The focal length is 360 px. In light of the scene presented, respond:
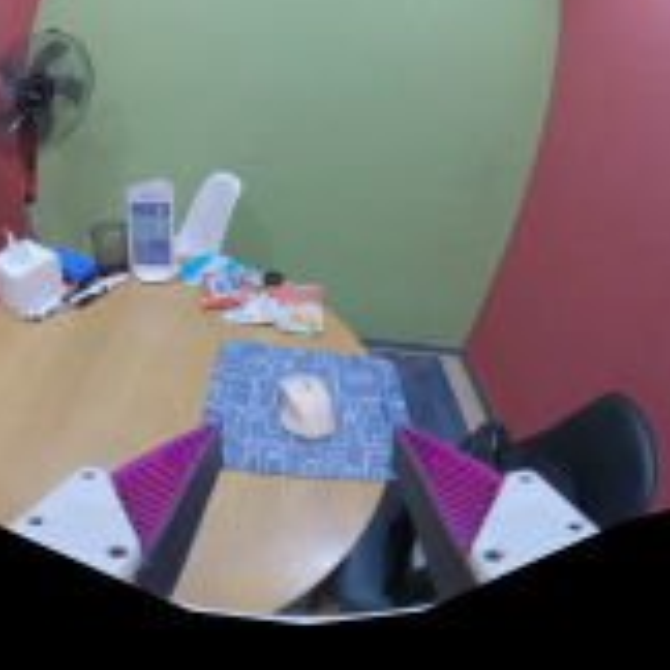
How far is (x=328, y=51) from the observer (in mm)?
1032

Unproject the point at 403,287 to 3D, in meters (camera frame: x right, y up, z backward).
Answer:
(0.329, 0.223, -1.707)

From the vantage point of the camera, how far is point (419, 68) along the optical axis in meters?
1.087

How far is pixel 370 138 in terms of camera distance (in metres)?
1.266

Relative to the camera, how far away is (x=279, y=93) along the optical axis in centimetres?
112.3

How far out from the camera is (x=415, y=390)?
1.715 m

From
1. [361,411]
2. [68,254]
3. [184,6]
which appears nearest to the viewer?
[361,411]

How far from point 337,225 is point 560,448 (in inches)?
47.48

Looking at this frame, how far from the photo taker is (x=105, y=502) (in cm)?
8.0

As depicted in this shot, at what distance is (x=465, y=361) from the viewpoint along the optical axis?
1932 millimetres

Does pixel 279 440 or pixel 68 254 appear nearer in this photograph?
pixel 279 440

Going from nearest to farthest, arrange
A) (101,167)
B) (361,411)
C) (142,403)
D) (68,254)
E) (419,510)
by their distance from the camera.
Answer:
1. (419,510)
2. (142,403)
3. (361,411)
4. (68,254)
5. (101,167)

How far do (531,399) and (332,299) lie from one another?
102.5cm

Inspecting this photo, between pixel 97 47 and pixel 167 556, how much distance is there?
1693 mm

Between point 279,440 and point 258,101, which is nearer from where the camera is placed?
point 279,440

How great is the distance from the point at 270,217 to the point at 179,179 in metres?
0.421

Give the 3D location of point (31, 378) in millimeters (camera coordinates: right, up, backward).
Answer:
(-463, -84, -406)

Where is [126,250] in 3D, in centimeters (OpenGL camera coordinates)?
(-44.0, 17.2, -66.0)

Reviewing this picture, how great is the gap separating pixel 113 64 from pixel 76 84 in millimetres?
355

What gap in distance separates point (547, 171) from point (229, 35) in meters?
1.422

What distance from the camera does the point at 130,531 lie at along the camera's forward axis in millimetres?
72

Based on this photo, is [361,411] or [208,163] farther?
[208,163]

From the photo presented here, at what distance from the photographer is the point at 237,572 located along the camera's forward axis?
0.306 meters
